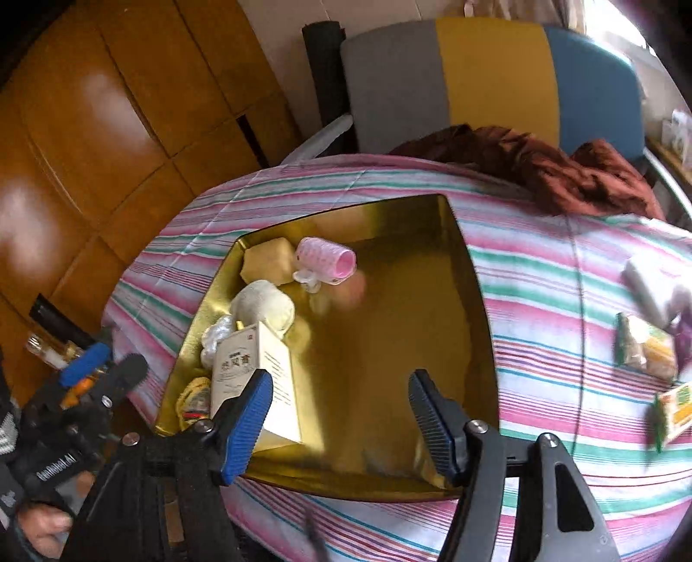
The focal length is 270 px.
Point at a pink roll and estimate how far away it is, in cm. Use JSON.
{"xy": [327, 261], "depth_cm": 27.3}
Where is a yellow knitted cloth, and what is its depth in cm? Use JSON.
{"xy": [195, 396], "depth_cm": 19.4}
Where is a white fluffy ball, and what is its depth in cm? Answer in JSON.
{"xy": [264, 304], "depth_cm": 24.5}
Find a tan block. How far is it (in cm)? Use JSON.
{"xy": [266, 261], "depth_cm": 30.4}
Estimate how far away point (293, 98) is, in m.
1.087
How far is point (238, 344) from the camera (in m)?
0.205
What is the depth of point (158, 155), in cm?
67.0
